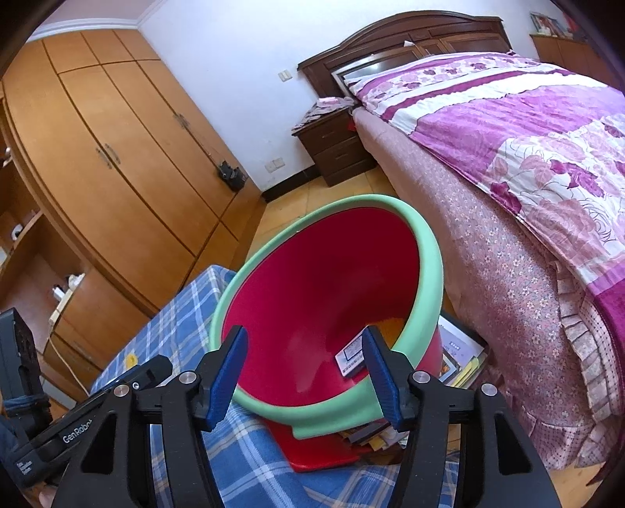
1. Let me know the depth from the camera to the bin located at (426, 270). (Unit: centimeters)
14.8 cm
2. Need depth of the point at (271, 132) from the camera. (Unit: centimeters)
181.9 cm
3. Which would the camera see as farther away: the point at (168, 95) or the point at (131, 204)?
the point at (168, 95)
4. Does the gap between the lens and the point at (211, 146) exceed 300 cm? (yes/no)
no
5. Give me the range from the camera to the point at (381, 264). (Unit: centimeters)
30.1 cm
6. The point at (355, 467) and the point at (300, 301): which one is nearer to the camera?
the point at (355, 467)
